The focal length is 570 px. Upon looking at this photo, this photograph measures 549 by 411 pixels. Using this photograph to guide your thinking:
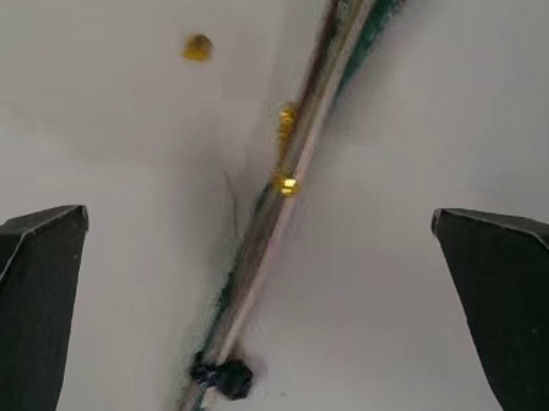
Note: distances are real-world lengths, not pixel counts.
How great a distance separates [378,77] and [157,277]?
0.227ft

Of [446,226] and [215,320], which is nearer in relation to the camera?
[446,226]

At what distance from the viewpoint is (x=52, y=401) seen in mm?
81

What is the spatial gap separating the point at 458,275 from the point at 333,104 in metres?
0.050

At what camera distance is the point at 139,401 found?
136 millimetres

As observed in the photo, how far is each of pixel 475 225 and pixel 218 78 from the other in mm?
68

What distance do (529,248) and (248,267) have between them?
6.8cm

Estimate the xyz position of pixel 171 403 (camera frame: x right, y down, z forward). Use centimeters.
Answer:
(-2.5, 4.7, 13.7)

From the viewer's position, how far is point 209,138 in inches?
5.29

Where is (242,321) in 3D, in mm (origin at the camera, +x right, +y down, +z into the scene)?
(-8, 27, 136)

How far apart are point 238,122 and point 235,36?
0.79 inches

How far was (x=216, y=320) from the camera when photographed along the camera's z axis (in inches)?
5.36

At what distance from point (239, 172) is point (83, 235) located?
4.5cm

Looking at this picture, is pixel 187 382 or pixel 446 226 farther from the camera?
pixel 187 382

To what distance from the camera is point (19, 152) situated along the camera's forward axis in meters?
0.133

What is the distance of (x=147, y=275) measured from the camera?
135mm

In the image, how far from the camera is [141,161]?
0.134 m

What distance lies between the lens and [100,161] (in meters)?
0.134

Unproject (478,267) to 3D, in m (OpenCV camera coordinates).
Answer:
(0.032, 0.010, 0.095)

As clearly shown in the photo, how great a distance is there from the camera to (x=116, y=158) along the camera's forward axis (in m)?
0.134
